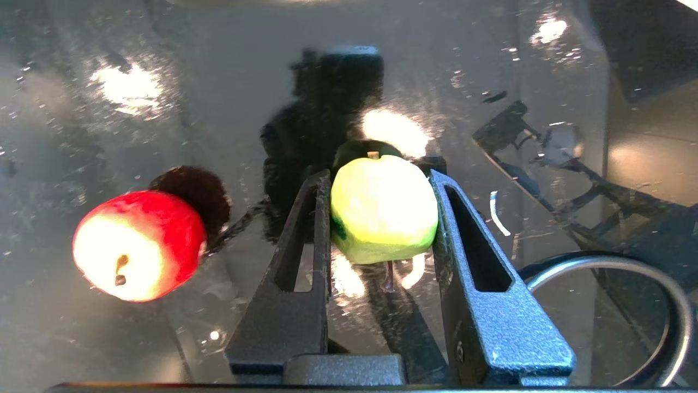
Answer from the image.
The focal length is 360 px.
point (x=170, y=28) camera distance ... 0.109 meters
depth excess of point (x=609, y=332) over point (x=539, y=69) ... 0.034 meters
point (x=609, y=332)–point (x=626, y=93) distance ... 0.099 meters
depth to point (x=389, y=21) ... 0.110 meters
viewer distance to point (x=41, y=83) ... 0.113 meters
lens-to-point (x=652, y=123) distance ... 0.122 meters
